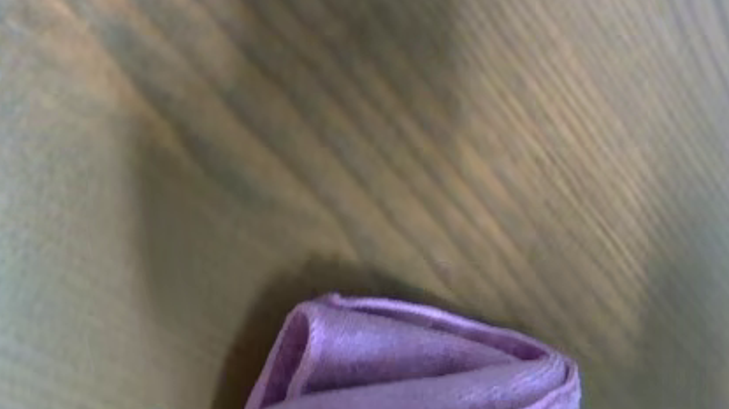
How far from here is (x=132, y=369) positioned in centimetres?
17.2

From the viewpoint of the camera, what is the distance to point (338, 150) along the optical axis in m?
0.201

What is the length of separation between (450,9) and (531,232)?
0.103 m

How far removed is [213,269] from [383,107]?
0.272 ft

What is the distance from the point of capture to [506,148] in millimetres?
243

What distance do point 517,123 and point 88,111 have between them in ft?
0.544

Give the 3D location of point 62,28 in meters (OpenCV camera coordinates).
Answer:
(-0.081, -0.047, 0.149)

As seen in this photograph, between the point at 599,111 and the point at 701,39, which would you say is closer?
the point at 599,111

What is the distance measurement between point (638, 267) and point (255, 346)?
212 millimetres

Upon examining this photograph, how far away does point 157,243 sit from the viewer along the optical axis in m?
0.171

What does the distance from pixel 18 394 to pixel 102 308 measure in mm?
34

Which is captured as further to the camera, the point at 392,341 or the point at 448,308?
the point at 448,308

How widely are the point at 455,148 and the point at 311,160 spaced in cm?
6.3

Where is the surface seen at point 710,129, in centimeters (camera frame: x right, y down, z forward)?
(18.3, -3.9, 32.1)

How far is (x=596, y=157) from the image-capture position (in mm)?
275

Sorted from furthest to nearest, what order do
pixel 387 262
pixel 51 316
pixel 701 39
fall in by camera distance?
1. pixel 701 39
2. pixel 387 262
3. pixel 51 316

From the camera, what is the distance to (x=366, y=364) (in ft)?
0.601

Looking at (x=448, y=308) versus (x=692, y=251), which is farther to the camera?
(x=692, y=251)

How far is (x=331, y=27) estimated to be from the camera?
19.2 centimetres

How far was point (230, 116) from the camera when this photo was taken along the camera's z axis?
17.8cm

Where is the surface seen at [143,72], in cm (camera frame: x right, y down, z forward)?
(-6.4, -3.8, 16.2)

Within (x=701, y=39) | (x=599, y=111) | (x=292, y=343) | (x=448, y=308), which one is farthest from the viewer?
(x=701, y=39)

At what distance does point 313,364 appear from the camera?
173mm
